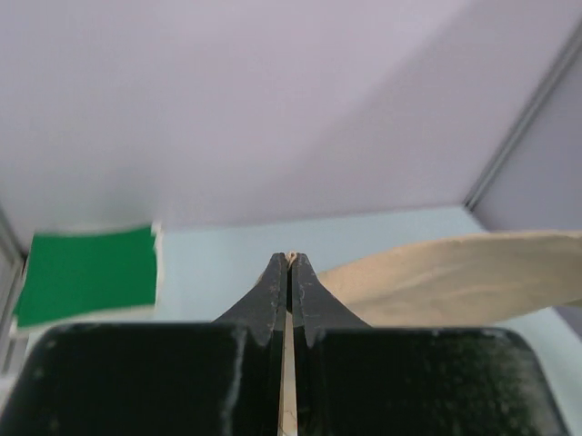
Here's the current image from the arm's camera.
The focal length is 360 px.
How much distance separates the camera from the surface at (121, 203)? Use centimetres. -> It's roughly 75.9 cm from the lens.
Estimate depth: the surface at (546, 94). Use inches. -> Depth: 33.8 in.
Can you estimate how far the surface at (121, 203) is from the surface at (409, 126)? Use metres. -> Around 0.668 m.
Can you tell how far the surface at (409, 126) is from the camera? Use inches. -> 32.4 in.
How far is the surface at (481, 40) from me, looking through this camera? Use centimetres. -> It's about 71.4 cm away.
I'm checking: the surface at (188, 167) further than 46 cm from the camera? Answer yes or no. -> Yes.
